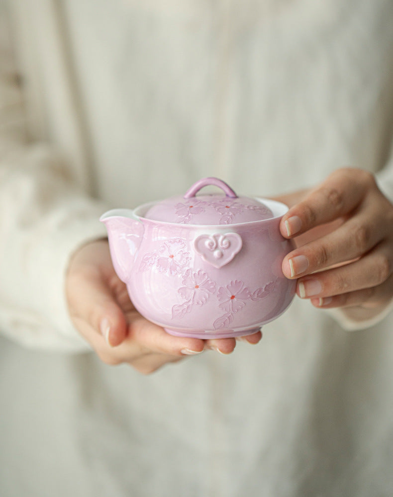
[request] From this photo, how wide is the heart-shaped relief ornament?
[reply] Somewhere near 2.6 centimetres.
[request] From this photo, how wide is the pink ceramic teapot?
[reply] Somewhere near 11.1 centimetres.
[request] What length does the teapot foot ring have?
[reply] It measures roughly 5.7 centimetres.
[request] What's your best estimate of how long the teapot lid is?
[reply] I'd put the teapot lid at 7.4 centimetres.
